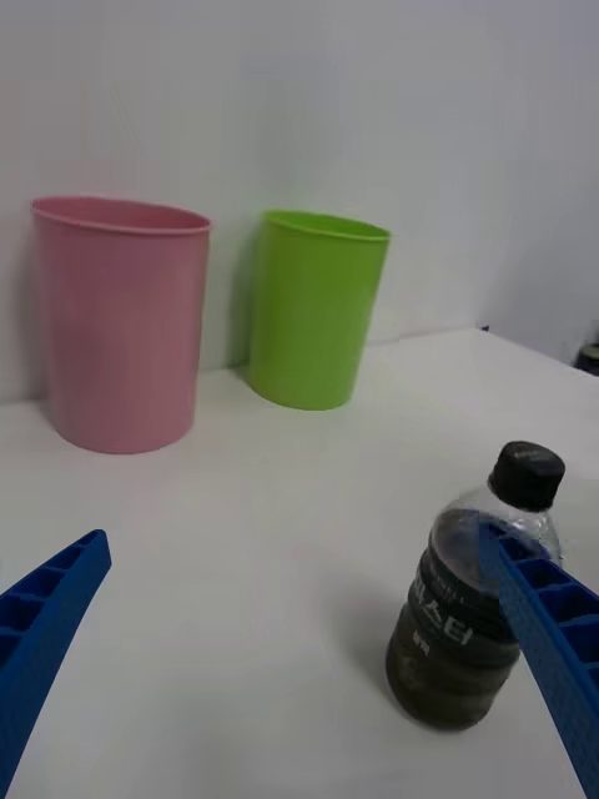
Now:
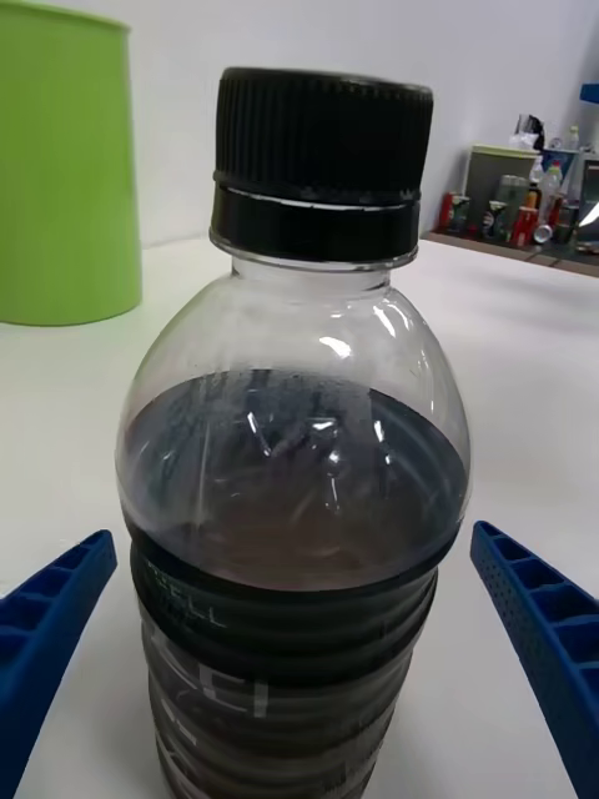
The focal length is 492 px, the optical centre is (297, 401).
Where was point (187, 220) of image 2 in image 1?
[384, 330]
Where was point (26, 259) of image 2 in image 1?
[296, 366]
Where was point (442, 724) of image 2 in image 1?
[527, 709]
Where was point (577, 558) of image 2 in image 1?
out of view
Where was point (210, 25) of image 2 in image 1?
[434, 201]
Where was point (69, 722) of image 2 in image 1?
[341, 644]
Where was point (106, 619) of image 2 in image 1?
[352, 603]
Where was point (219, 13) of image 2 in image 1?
[442, 192]
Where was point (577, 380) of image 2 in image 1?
out of view
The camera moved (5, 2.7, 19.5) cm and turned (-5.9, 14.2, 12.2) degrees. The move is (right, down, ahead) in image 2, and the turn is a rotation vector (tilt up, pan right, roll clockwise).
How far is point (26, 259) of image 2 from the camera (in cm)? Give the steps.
Same point in image 1: (296, 366)
Lens distortion: small
Without the rotation = (296, 366) rotated by (5.9, -14.2, -12.2) degrees = (158, 327)
Parallax in x = 158 - 26 = 132 px
Pixels from centre = 158 - 297 = -139 px
Depth = (focal length * move right - pixels from centre * move ahead) / parallax = (492 * 5 - (-139) * 19.5) / 132 = (2460 - (-2710.5)) / 132 = 5170.5 / 132 = 39.2 cm
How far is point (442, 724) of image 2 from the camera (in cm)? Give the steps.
Same point in image 1: (527, 709)
Lens distortion: small
Without the rotation = (527, 709) rotated by (5.9, -14.2, -12.2) degrees = (430, 585)
Parallax in y = 585 - 724 = -139 px
Pixels from centre = 585 - 401 = 184 px
Depth = (focal length * move down - pixels from centre * move ahead) / parallax = (492 * 2.7 - 184 * 19.5) / (-139) = (1328.4 - 3588) / (-139) = -2259.6 / (-139) = 16.3 cm
